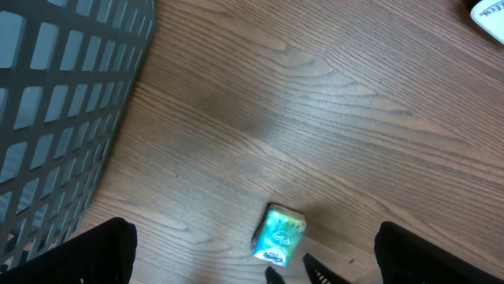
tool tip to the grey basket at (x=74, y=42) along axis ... 10.0 centimeters
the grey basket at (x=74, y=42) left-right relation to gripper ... left
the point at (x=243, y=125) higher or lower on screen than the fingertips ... higher
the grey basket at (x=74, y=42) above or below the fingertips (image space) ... above
